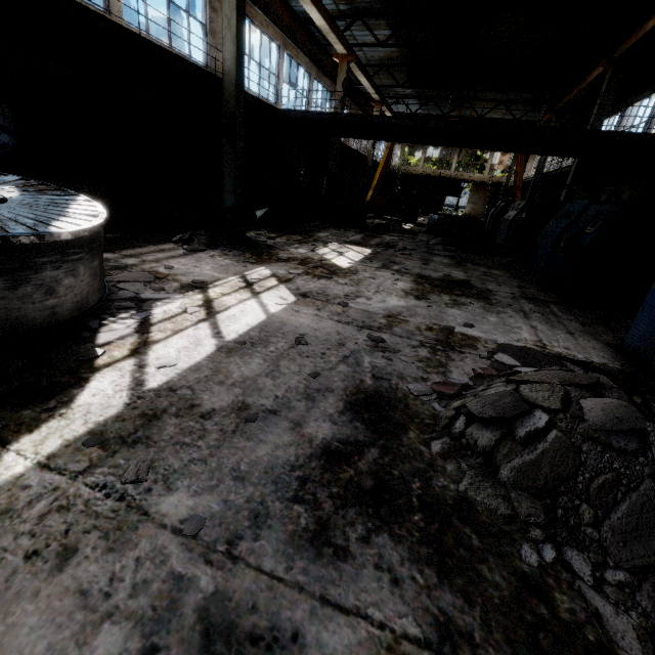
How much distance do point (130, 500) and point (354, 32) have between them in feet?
80.9

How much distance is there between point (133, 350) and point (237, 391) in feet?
3.54

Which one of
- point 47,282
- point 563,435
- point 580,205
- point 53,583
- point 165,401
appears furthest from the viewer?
point 580,205

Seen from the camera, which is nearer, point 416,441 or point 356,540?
point 356,540

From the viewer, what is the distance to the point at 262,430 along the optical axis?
209 cm

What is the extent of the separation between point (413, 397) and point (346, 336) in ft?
3.78

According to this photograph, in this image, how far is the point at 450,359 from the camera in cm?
334

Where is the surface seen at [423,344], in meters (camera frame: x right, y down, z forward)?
(1.05, 0.19, 3.61)

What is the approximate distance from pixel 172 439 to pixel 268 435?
1.83ft

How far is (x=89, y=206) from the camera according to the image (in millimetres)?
3438

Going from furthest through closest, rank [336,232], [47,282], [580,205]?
[336,232] → [580,205] → [47,282]

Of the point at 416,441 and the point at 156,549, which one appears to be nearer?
the point at 156,549

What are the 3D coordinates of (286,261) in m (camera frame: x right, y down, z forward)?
(-0.82, -1.30, 6.47)

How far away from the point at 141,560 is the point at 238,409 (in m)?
1.00

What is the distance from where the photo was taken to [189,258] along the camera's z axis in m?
5.80

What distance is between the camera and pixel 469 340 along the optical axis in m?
3.87

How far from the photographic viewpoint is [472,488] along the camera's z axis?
1.86 meters

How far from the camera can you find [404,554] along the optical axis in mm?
1478

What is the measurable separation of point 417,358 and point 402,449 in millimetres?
1345

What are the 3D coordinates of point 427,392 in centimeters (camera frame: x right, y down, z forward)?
(82, 53, 268)

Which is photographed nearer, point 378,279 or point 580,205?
point 378,279

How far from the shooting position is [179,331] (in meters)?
3.21

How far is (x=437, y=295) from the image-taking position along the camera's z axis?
552 cm
